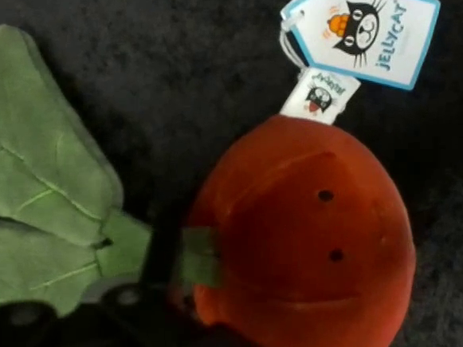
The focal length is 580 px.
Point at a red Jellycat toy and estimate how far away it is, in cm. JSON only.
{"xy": [297, 204], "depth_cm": 16.0}
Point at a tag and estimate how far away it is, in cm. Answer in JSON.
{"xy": [361, 21], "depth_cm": 20.4}
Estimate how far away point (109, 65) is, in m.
0.211
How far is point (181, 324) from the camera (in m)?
0.105
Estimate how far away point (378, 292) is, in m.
0.158
